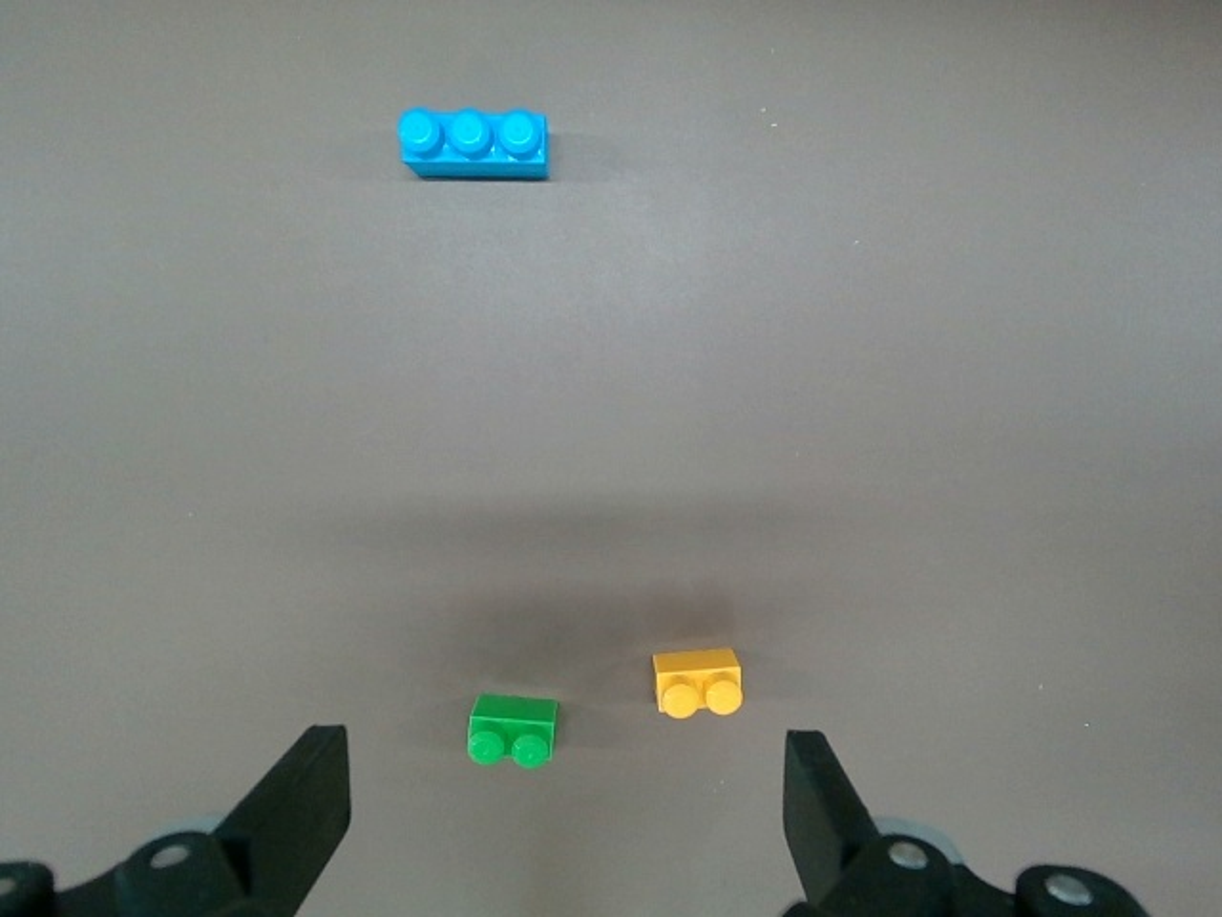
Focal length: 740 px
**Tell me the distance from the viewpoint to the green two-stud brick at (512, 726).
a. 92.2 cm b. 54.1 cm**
b

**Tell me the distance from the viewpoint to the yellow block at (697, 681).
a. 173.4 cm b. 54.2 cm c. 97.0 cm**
b

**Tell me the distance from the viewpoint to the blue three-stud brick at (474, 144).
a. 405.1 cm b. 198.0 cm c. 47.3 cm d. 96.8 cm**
c

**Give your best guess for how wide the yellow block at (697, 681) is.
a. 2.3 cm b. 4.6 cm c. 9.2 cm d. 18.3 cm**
b

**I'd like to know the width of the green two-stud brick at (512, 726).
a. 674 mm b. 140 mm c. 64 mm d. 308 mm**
c

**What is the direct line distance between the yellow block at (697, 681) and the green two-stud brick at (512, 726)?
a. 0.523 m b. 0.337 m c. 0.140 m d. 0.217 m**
c

